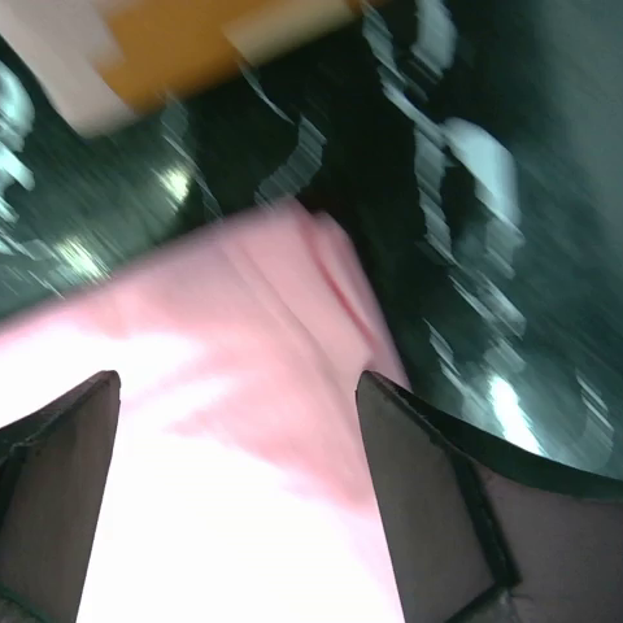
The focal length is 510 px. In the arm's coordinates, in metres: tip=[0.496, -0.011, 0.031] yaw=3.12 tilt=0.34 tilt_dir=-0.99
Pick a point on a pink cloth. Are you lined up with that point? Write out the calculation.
Pink cloth: at (239, 336)
Where the gripper would land: (248, 344)
Error right in the picture ≈ -0.003 m
Error up in the picture ≈ 0.003 m
Picture right, in the arm's axes = (cos(yaw), sin(yaw)) = (cos(3.12), sin(3.12)) = (-1.000, 0.022)
Picture up, in the arm's axes = (-sin(yaw), cos(yaw)) = (-0.022, -1.000)
Move = error right × picture right + error up × picture up = -0.003 × (-1.000, 0.022) + 0.003 × (-0.022, -1.000) = (0.003, -0.003) m
New position = tip + move = (0.496, -0.011) + (0.003, -0.003) = (0.499, -0.014) m
Length of the move = √(0.003² + (-0.003)²) = 0.004 m
Lined up (within 0.02 m)? 0.004 < 0.02, so yes
